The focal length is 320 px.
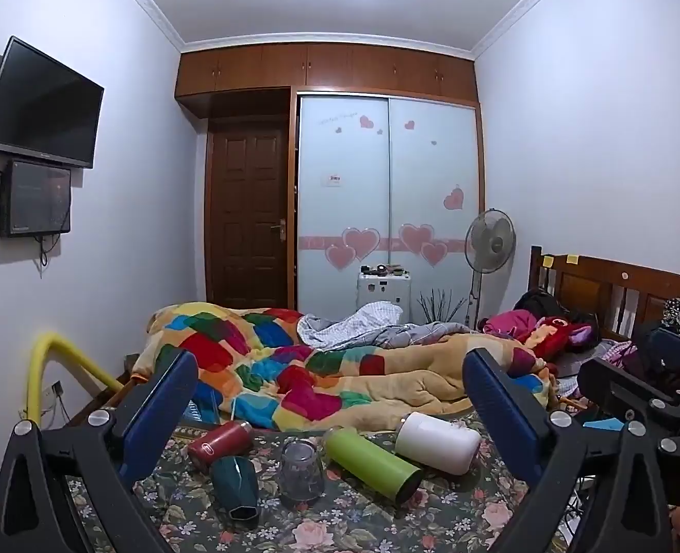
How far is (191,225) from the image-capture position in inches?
108.49

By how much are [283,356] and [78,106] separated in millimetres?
1442

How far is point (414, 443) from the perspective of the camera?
454 millimetres

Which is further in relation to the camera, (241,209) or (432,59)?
(241,209)

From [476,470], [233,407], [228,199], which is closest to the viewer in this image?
[476,470]

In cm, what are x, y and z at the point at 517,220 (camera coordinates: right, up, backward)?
(121.6, 37.1, -190.3)

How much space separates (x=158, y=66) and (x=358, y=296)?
2.242 metres

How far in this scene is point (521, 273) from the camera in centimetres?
187.3

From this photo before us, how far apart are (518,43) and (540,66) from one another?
33.8 centimetres

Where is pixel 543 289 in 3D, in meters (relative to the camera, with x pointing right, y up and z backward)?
(1.064, -0.081, -1.416)

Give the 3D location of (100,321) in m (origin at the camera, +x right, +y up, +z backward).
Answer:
(-1.307, -0.264, -1.362)

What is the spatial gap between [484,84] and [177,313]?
267.2 cm

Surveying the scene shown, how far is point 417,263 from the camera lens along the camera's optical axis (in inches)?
94.76

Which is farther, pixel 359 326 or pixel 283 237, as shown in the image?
pixel 283 237

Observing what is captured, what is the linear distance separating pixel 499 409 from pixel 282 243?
2925mm

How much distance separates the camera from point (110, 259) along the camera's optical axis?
1475 millimetres

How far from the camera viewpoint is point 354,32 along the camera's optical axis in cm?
198.8

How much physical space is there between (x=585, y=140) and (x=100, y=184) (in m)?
2.554

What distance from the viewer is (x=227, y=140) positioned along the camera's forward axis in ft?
9.019

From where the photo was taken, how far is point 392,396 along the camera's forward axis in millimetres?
848

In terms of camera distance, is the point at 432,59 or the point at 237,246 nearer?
the point at 432,59

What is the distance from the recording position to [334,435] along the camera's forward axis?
0.484 metres

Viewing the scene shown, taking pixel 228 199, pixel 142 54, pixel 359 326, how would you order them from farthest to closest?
1. pixel 228 199
2. pixel 142 54
3. pixel 359 326
